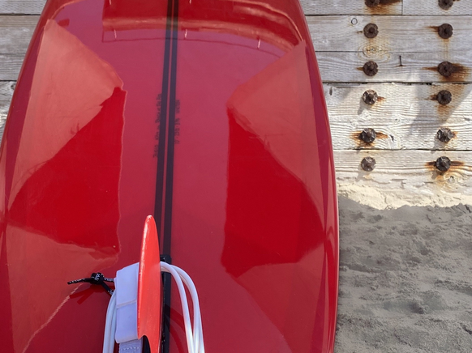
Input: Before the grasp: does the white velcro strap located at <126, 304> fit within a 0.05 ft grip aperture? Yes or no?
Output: no
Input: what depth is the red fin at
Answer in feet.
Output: Maybe 3.8 ft.
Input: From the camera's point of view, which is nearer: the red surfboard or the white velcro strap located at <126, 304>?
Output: The white velcro strap is in front.
